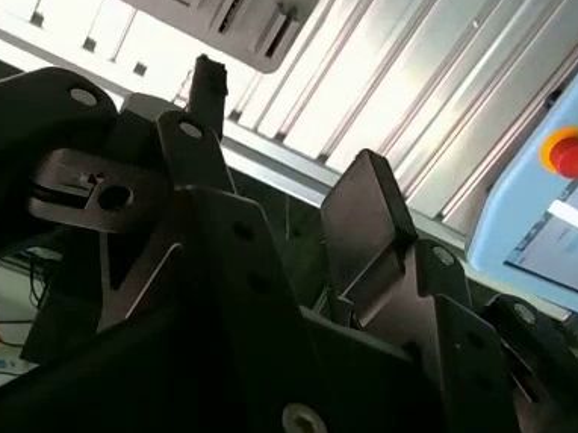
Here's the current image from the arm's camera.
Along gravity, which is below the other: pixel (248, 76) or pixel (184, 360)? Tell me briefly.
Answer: It's pixel (248, 76).
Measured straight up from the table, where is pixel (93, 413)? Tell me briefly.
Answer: It's 38.5 cm up.
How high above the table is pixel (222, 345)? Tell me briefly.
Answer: Its height is 37.4 cm.
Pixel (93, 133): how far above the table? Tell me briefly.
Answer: It's 33.1 cm up.
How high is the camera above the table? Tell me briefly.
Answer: It's 42.6 cm up.
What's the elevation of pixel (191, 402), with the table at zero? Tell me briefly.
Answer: It's 38.0 cm up.
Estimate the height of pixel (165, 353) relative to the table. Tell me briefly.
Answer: It's 37.4 cm up.
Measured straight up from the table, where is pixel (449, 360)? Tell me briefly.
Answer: Its height is 36.3 cm.
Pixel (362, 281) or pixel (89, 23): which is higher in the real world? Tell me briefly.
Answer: It's pixel (362, 281).
